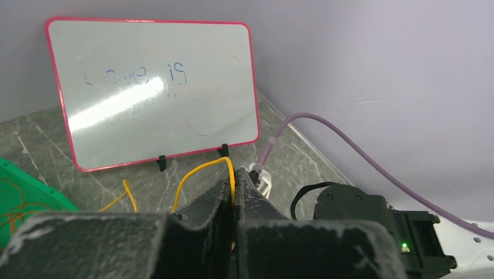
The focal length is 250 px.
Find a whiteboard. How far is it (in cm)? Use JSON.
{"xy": [116, 102], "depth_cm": 51.7}
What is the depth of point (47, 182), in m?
0.484
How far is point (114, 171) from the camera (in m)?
0.539
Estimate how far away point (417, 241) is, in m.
0.269
